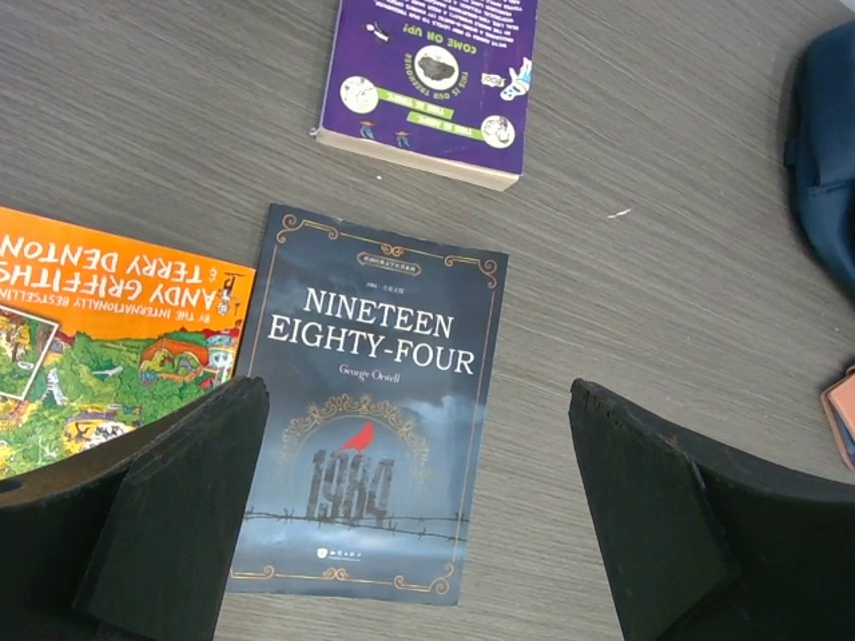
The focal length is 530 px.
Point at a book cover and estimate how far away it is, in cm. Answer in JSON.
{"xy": [120, 327], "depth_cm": 25.6}
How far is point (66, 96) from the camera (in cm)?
27.6
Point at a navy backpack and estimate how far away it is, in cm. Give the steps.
Pixel: (820, 147)
Edges: (819, 36), (819, 258)
Apparent size = 258 - 36 = 222 px
Physical size: about 20.0 cm
Distance = focal length * physical size / apparent size = 530 * 20.0 / 222 = 47.7 cm
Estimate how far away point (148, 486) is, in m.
0.085
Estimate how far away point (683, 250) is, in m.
0.418
